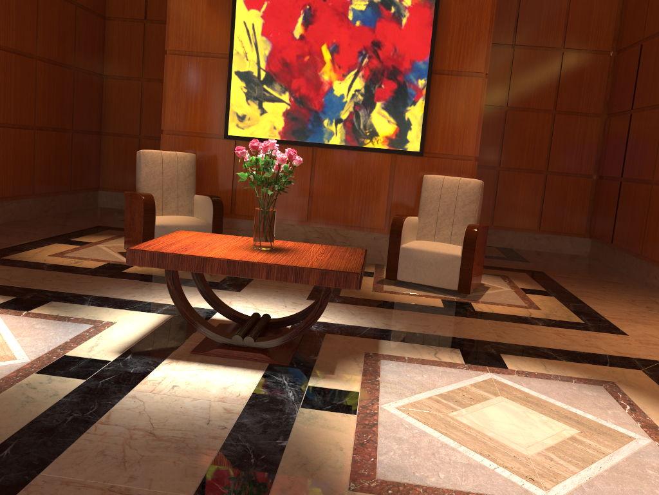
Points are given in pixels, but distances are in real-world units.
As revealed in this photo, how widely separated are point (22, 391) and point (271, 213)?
4.64 ft

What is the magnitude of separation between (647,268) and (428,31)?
134 inches

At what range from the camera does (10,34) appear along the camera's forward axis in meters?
6.09

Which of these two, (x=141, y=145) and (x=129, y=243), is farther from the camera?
(x=141, y=145)

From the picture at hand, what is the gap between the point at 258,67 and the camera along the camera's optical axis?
18.5 feet

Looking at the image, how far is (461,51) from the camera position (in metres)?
5.48

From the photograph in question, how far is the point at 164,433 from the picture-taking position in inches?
83.8

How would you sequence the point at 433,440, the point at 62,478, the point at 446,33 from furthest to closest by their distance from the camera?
the point at 446,33
the point at 433,440
the point at 62,478

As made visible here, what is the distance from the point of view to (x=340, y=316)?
3.86m

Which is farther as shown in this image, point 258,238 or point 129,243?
point 129,243

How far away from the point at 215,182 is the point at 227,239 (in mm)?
2663

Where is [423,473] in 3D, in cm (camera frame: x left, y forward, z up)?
(-33, 201, -88)

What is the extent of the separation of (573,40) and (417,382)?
6.21 metres

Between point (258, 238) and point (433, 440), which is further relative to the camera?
point (258, 238)

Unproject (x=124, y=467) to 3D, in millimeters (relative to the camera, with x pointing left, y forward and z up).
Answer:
(678, 1887, -803)

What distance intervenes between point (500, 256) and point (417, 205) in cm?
194

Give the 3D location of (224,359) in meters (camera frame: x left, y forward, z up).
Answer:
(0.53, 2.90, -0.69)

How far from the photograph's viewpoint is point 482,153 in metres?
7.69

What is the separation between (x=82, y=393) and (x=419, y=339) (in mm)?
1943

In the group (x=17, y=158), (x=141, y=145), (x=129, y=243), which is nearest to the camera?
(x=129, y=243)

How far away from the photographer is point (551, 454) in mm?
2222

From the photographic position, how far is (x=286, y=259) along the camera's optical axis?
9.47 ft

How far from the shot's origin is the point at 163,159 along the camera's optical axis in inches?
208
